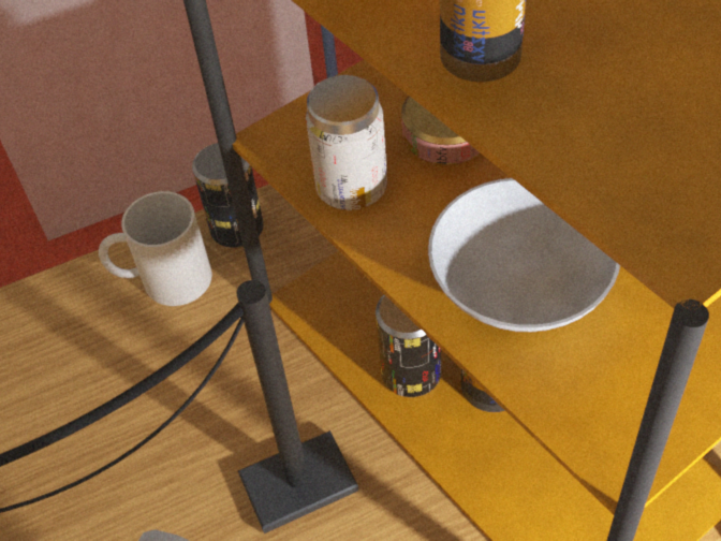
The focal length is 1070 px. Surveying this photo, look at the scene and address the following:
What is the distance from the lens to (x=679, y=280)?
0.57 m

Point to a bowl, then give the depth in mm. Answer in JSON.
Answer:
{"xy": [516, 260], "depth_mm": 915}

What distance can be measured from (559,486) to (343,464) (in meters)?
0.22

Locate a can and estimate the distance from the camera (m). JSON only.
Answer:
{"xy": [406, 353], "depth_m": 1.075}

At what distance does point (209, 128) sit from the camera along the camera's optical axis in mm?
2526

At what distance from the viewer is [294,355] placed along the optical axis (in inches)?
47.24

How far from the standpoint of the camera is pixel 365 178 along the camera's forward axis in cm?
93.2

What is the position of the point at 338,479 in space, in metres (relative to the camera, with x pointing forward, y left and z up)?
(1.088, 0.022, -0.212)

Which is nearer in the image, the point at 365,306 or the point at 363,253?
the point at 363,253

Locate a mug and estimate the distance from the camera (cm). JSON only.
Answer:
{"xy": [166, 263], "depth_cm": 119.0}

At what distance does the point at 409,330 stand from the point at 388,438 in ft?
0.46

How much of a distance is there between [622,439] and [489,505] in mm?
287

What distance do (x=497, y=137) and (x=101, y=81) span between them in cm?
179.4

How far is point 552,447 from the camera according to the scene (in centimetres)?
81.0

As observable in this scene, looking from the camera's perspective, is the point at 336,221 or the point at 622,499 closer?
the point at 622,499

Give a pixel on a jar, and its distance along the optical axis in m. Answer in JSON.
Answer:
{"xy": [347, 142], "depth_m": 0.892}

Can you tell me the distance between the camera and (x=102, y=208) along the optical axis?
2.56m

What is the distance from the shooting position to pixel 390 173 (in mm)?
991

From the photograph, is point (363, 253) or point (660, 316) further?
point (363, 253)

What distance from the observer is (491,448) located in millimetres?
1106

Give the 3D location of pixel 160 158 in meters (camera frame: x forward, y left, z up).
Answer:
(2.527, 0.470, 0.264)
